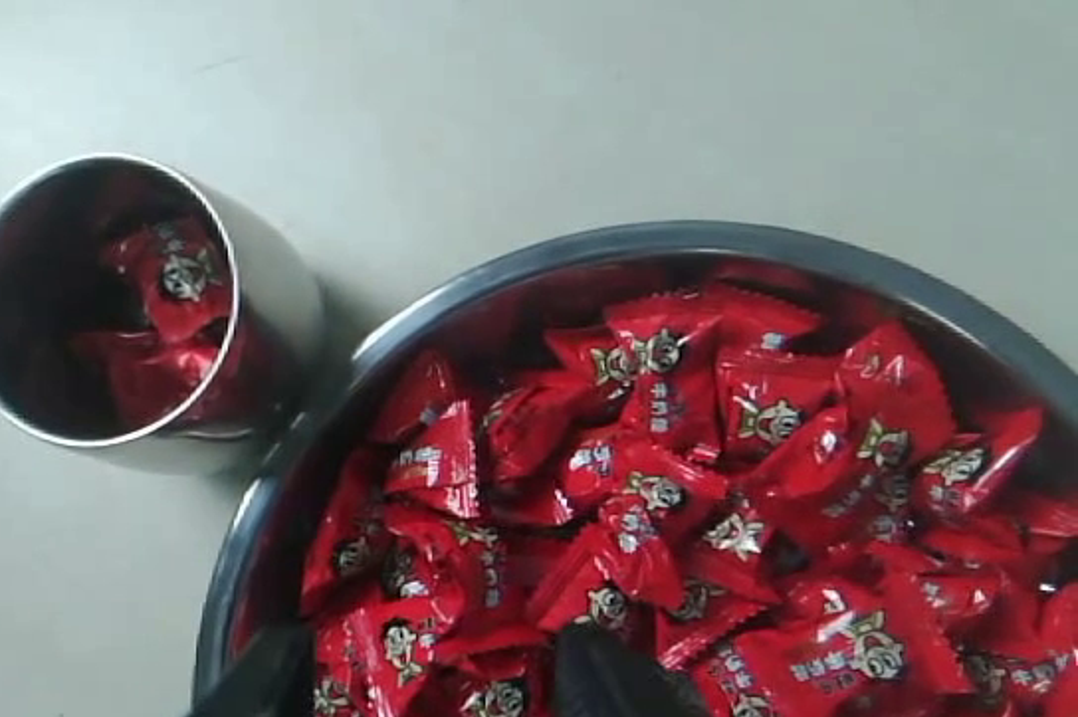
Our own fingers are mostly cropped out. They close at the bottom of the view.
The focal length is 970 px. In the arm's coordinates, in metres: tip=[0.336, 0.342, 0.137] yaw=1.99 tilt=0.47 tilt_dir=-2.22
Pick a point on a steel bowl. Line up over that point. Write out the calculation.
Steel bowl: pixel (476, 317)
Spot straight below the gripper: (545, 593)
Error right in the image: about -0.019 m
Error up in the image: about 0.069 m
Image right, in the arm's axes = (cos(yaw), sin(yaw)) = (cos(1.99), sin(1.99)) = (-0.407, 0.913)
Image up, in the arm's axes = (-sin(yaw), cos(yaw)) = (-0.913, -0.407)
Move = error right * image right + error up * image up = -0.019 * (-0.407, 0.913) + 0.069 * (-0.913, -0.407) = (-0.055, -0.045) m
Target = tip + move = (0.336, 0.342) + (-0.055, -0.045) = (0.281, 0.297) m
Distance to move = sqrt((-0.055)^2 + (-0.045)^2) = 0.071 m
Lined up before the move (within 0.02 m)? 0.071 >= 0.02, so no
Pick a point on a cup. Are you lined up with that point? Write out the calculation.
Cup: pixel (40, 288)
Spot straight below the gripper: (545, 593)
Error right in the image: about -0.122 m
Error up in the image: about 0.072 m
Image right, in the arm's axes = (cos(yaw), sin(yaw)) = (cos(1.99), sin(1.99)) = (-0.407, 0.913)
Image up, in the arm's axes = (-sin(yaw), cos(yaw)) = (-0.913, -0.407)
Move = error right * image right + error up * image up = -0.122 * (-0.407, 0.913) + 0.072 * (-0.913, -0.407) = (-0.016, -0.141) m
Target = tip + move = (0.336, 0.342) + (-0.016, -0.141) = (0.320, 0.201) m
Distance to move = sqrt((-0.016)^2 + (-0.141)^2) = 0.142 m
Lined up (within 0.02 m)? 0.142 >= 0.02, so no
